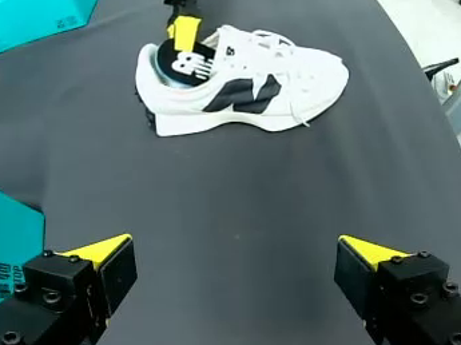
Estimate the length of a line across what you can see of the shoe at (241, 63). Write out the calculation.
Actual span ≈ 11.6 cm
Edges: (240, 30), (244, 121)
Apparent span = √((244 − 240)² + (121 − 30)²) = 91 px
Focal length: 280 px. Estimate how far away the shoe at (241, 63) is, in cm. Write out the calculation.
Distance from the camera = focal length × actual span / apparent span = 280 × 11.6 / 91 = 35.7 cm
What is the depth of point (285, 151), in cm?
36.9
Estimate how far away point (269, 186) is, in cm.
34.6
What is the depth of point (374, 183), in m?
0.344
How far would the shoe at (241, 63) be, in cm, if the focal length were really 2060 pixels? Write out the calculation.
Distance from the camera = focal length × actual span / apparent span = 2060 × 11.6 / 91 = 262.6 cm
